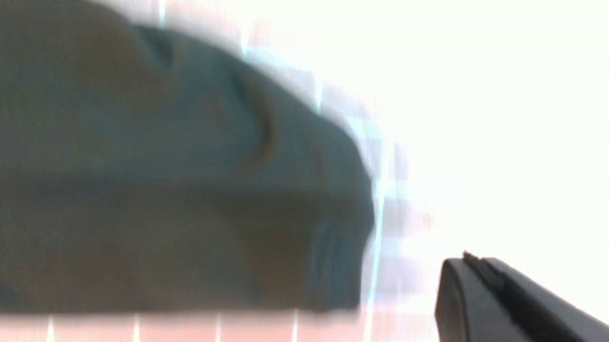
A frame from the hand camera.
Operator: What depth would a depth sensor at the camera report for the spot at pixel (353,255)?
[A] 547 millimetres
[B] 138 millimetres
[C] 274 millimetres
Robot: C
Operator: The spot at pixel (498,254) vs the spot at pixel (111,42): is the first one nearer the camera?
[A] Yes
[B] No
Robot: B
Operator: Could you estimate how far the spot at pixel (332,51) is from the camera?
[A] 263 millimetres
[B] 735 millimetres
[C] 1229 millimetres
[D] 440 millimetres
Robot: A
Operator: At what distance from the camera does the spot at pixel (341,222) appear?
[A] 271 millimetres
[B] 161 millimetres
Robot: A
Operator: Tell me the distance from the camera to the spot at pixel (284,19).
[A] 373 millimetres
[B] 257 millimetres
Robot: B
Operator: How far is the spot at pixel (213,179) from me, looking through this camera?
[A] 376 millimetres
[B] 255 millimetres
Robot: B
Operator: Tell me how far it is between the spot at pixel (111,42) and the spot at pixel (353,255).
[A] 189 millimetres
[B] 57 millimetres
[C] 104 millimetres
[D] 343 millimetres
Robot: A
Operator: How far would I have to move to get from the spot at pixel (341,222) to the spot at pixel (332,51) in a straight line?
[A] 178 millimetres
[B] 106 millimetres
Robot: B
